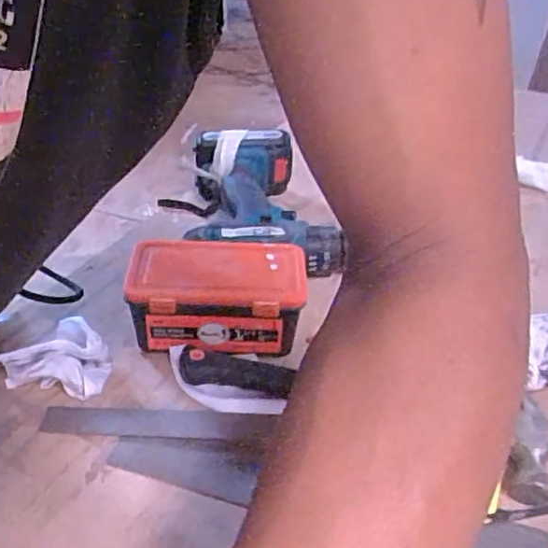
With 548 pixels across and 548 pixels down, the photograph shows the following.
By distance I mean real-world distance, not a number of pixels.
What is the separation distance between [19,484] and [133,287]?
0.544 ft

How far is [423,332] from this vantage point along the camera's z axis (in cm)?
21.8

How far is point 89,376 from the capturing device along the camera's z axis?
1.516ft

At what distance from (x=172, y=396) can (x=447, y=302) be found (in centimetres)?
29.3

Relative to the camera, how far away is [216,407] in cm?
45.6

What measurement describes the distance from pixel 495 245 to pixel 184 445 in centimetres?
27.1

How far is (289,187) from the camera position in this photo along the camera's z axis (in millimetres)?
741

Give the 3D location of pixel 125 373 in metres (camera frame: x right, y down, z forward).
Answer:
(-0.122, 0.082, 0.481)

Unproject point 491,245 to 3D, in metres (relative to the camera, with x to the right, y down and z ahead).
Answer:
(0.081, -0.010, 0.241)

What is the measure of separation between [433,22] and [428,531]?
0.16 meters

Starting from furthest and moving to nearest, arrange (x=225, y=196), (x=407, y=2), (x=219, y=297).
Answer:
(x=225, y=196) → (x=219, y=297) → (x=407, y=2)

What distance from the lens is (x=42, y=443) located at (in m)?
0.42

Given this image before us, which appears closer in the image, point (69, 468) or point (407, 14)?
point (407, 14)

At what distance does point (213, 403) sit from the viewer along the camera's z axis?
0.46 m

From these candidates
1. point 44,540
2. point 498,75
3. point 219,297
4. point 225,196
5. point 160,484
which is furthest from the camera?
point 225,196

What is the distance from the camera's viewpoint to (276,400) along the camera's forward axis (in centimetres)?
45.7

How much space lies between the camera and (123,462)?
0.41 meters

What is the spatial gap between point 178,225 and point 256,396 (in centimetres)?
27.8

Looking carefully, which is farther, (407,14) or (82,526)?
(82,526)

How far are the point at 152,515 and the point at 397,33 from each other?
1.045 feet

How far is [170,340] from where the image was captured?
0.49 m

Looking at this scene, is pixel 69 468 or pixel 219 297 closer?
pixel 69 468

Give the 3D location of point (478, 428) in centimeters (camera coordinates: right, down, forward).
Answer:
(6.7, 5.2, 20.7)
